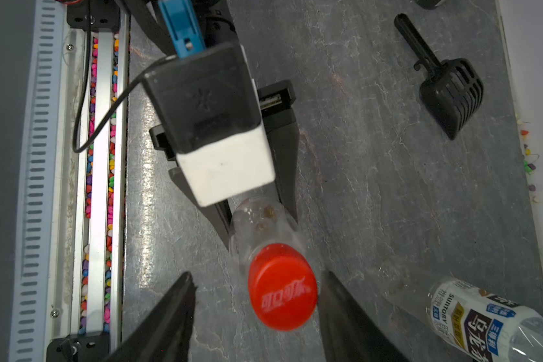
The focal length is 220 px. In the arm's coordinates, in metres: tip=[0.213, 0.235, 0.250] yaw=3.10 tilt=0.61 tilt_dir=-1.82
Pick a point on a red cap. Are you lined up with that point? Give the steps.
Red cap: at (282, 286)
Where the gripper would land, going straight down: (256, 286)
Error right in the picture ≈ 0.009 m
Error up in the picture ≈ 0.003 m
Picture right, in the arm's axes = (cos(yaw), sin(yaw)) = (cos(3.10), sin(3.10)) = (-0.999, 0.042)
Picture up, in the arm's axes = (-sin(yaw), cos(yaw)) = (-0.042, -0.999)
Move = error right × picture right + error up × picture up = 0.009 × (-0.999, 0.042) + 0.003 × (-0.042, -0.999) = (-0.009, -0.003) m
New position = tip + move = (0.213, 0.235) + (-0.009, -0.003) = (0.204, 0.232) m
Length of the move = √((-0.009)² + (-0.003)²) = 0.009 m
Lined up (within 0.02 m)? 0.009 < 0.02, so yes
